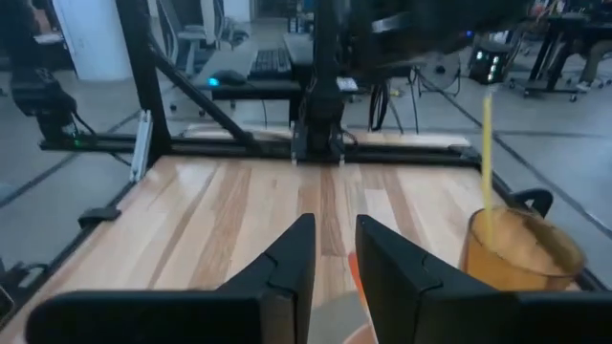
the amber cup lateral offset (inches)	7.7 right
